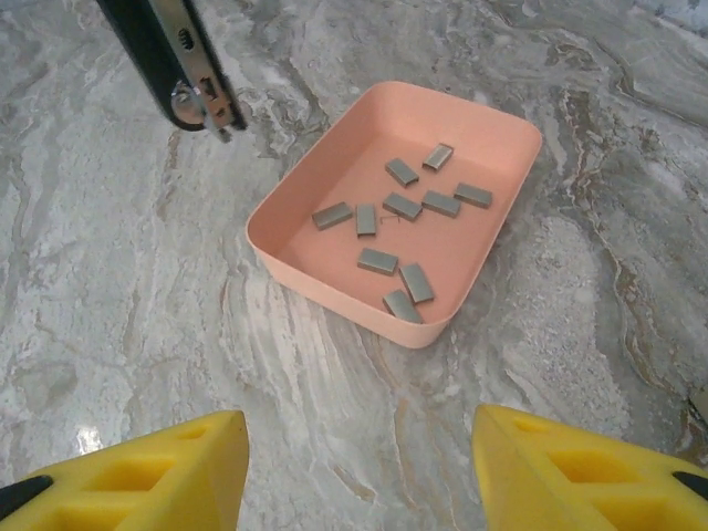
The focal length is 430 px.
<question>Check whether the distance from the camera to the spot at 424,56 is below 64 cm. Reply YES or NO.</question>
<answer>YES</answer>
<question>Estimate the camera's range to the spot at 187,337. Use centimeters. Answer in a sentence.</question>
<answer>From the lens, the spot at 187,337 is about 25.9 cm away.</answer>
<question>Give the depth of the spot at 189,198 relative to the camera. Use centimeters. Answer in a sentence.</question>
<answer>The z-distance from the camera to the spot at 189,198 is 32.4 cm.</answer>
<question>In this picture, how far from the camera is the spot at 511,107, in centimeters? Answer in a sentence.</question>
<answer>The distance from the camera to the spot at 511,107 is 37.5 cm.</answer>
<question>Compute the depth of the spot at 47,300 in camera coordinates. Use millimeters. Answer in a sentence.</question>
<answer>From the lens, the spot at 47,300 is about 276 mm away.</answer>
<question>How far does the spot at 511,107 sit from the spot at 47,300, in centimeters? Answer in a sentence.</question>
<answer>From the spot at 47,300 to the spot at 511,107 it is 38.5 cm.</answer>
